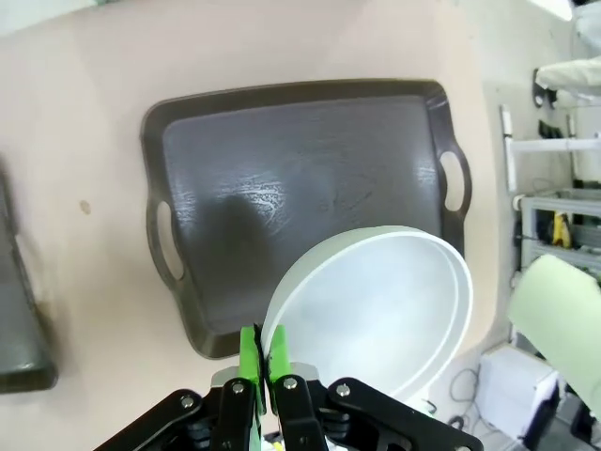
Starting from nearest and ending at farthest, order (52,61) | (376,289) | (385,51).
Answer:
1. (376,289)
2. (52,61)
3. (385,51)

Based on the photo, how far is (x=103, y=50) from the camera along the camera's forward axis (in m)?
0.302

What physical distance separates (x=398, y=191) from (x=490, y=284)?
27.2cm

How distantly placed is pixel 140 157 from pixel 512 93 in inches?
82.76

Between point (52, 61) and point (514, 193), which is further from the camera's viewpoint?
point (514, 193)

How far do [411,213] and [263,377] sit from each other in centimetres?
37.4

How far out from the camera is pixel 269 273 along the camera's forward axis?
395mm

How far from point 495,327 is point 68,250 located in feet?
7.320

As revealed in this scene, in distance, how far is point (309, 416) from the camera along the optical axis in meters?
0.087

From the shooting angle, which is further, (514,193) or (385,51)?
(514,193)

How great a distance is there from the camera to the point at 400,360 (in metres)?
0.177

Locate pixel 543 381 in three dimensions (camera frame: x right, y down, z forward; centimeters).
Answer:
(140.0, 82.9, 140.8)

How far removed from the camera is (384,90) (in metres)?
0.397

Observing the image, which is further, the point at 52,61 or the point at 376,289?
the point at 52,61

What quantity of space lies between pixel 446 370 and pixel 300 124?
185.7 centimetres

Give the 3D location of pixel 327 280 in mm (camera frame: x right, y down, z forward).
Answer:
(16, 23, 160)

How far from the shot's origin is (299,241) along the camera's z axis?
40.0cm

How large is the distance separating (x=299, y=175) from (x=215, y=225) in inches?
4.34

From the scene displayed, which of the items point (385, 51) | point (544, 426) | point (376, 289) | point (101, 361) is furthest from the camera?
point (544, 426)

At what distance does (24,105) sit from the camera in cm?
28.2

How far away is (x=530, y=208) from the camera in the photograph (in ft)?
5.261

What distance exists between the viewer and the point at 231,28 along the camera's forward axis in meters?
0.343

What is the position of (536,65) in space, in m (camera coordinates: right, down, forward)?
(1.661, -1.140, 1.693)
